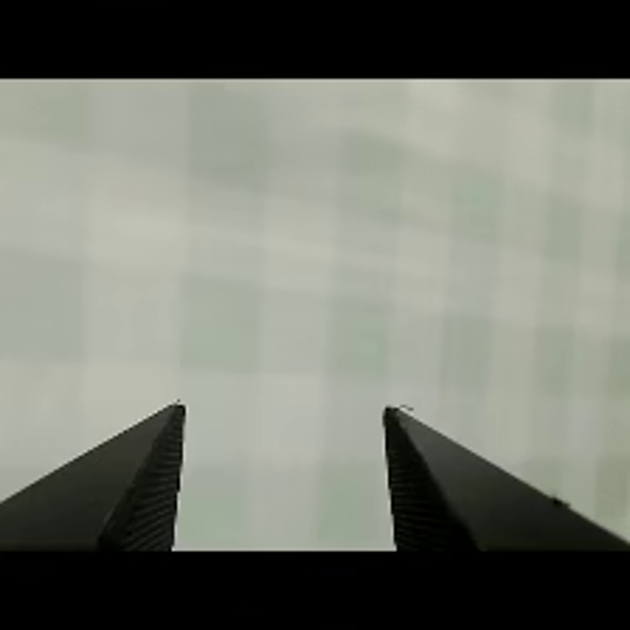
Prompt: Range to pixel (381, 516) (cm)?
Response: approx. 35.3 cm

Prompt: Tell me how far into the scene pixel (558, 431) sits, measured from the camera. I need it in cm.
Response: approx. 43.1 cm

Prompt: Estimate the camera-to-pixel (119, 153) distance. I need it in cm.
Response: approx. 26.7 cm

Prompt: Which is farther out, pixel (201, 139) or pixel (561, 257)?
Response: pixel (561, 257)

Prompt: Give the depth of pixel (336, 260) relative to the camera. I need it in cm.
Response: approx. 32.8 cm

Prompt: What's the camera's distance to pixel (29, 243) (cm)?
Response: approx. 25.1 cm

